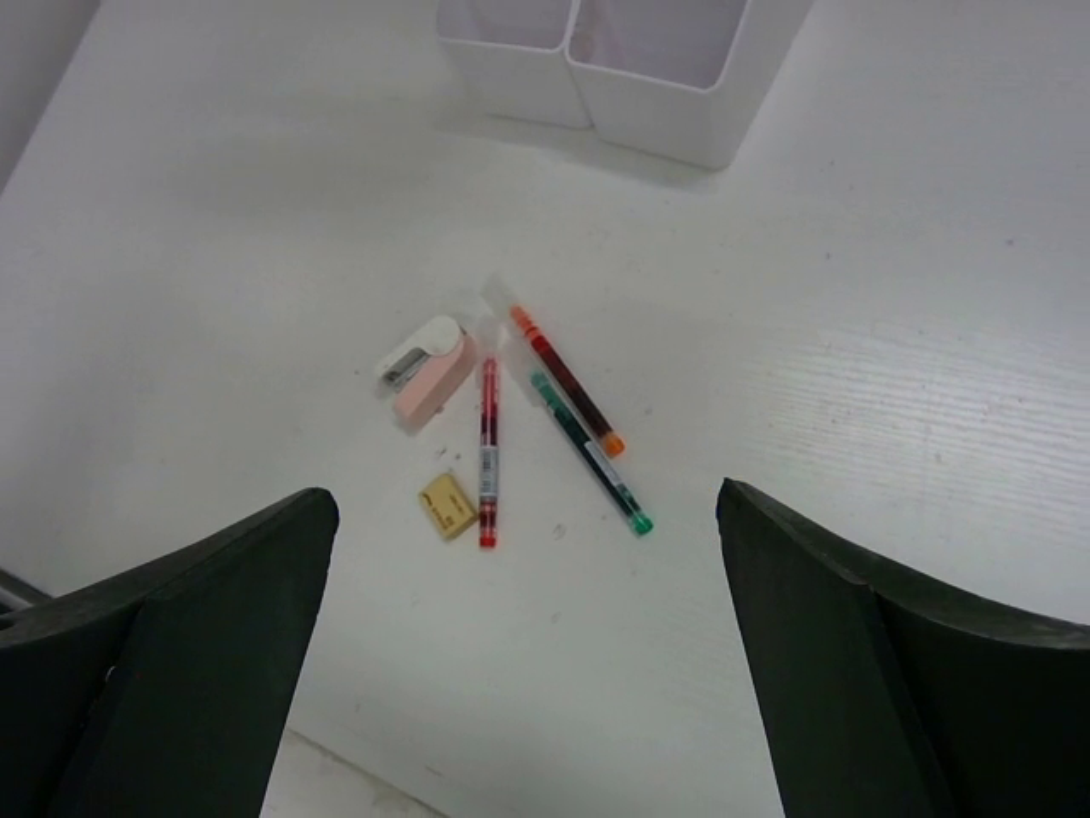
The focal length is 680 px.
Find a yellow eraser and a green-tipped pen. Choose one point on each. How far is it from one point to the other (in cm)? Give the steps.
Yellow eraser: pixel (450, 506), depth ≈ 38.7 cm
Green-tipped pen: pixel (593, 457), depth ≈ 37.3 cm
Gap in the image plane ≈ 8.6 cm
Depth gap = 38.7 - 37.3 = 1.4 cm
Straight-line distance = √(gap in the image plane² + depth gap²) = √(8.6² + 1.4²) = 8.7 cm
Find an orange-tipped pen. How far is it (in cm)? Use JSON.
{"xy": [566, 384], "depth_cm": 39.1}
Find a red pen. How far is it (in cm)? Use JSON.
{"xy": [486, 454], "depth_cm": 39.2}
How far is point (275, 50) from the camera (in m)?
0.558
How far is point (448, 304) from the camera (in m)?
0.438
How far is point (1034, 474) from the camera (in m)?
0.312
